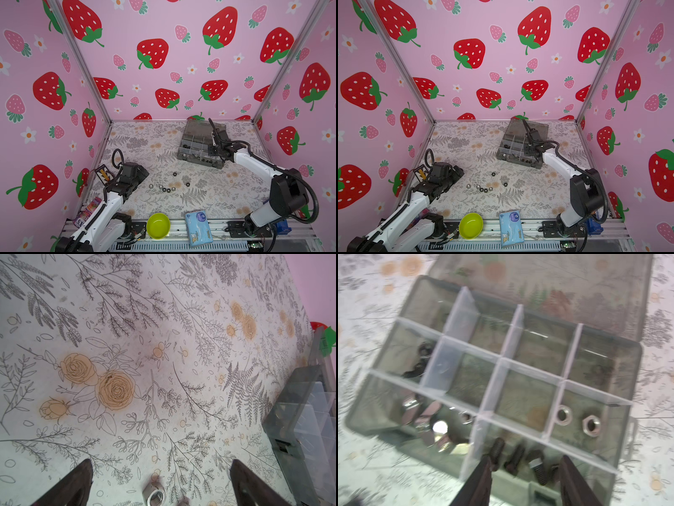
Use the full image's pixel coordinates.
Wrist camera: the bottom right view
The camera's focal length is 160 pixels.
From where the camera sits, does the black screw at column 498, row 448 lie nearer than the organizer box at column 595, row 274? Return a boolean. True
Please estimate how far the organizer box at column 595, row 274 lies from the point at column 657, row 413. 21.2cm
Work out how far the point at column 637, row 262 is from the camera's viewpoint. 22.4cm
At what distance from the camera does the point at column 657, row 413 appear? 18.8cm
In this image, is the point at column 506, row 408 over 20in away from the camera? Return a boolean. False
